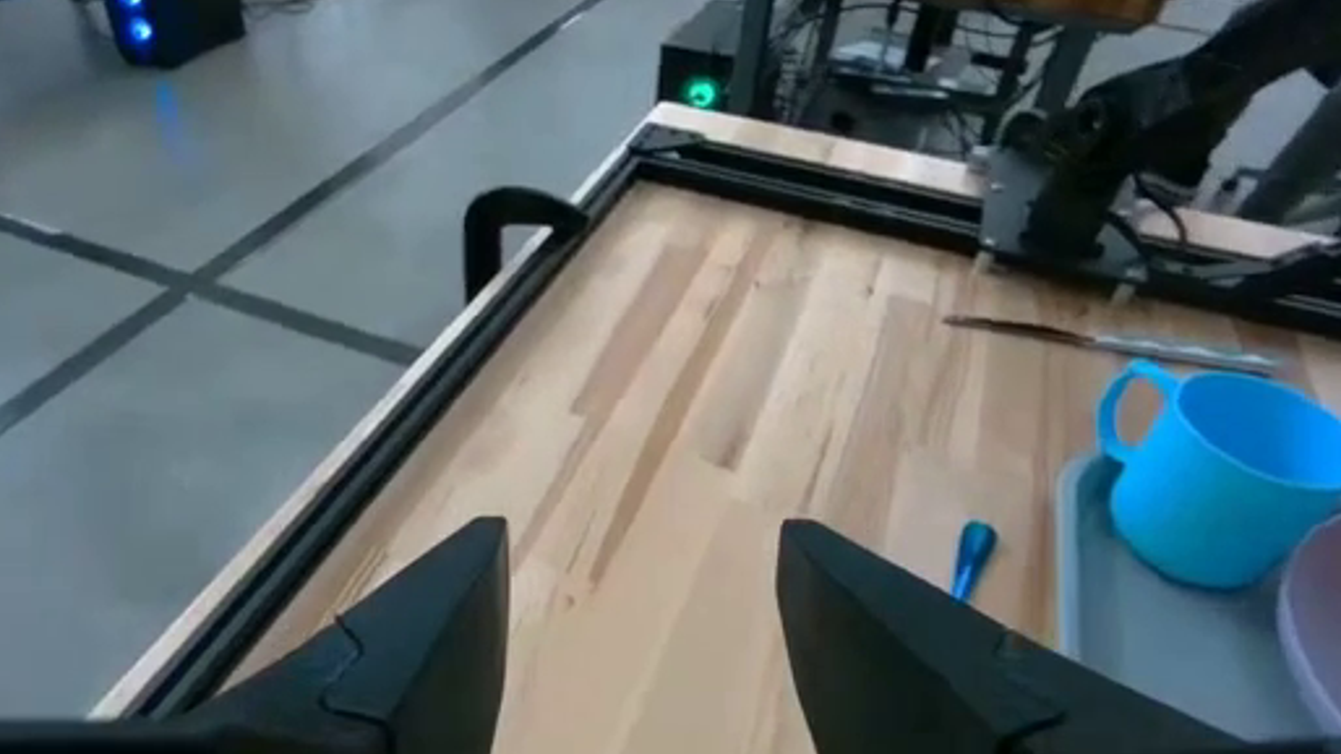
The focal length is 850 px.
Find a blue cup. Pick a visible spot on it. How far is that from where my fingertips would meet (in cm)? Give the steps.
Where the fingertips would meet: pixel (658, 565), depth ≈ 11.0 cm
Blue cup: pixel (1232, 418), depth ≈ 45.2 cm
Forward = object depth - fingertip depth = 45.2 - 11.0 = 34.2 cm
Right of the fingertips ≈ 34.3 cm
Down from the fingertips ≈ -1.8 cm
Straight-line distance = √(forward² + right² + down²) = √(34.2² + 34.3² + (-1.8)²) = 48.5 cm
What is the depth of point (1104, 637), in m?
0.429
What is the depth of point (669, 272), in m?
0.678
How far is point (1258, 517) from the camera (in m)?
0.408
